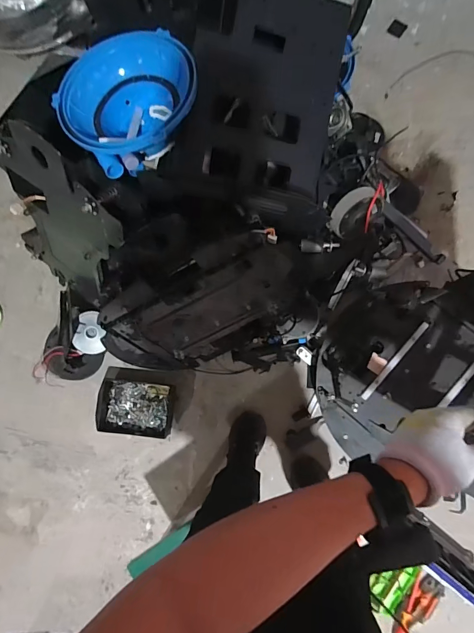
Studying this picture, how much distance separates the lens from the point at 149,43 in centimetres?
81.0

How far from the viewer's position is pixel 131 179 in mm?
800

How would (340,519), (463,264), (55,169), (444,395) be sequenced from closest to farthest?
1. (340,519)
2. (55,169)
3. (444,395)
4. (463,264)

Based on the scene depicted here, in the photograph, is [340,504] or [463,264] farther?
[463,264]

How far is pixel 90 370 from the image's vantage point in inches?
47.18

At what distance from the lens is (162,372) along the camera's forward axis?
1.26 meters

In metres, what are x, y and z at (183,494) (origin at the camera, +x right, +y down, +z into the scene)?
(-0.179, 0.593, 1.217)

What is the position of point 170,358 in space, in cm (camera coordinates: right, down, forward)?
(-20.3, 13.0, 112.7)

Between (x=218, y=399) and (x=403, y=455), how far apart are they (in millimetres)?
944

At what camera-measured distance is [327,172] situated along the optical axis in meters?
1.10

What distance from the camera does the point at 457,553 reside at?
3.594 feet

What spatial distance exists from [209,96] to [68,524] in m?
1.37

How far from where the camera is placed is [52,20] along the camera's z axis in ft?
4.57

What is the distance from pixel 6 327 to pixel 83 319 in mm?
504

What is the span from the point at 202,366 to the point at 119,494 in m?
0.52

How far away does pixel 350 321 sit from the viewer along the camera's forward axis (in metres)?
1.18

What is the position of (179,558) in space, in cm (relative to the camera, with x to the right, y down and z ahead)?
(-4.4, 18.6, 28.1)

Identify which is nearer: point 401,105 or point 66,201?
point 66,201

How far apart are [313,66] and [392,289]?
644 mm

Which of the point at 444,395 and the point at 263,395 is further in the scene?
the point at 263,395

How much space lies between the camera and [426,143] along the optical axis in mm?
1268

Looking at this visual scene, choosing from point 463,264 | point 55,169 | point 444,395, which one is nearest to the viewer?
point 55,169

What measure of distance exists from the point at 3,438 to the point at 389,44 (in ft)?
6.47
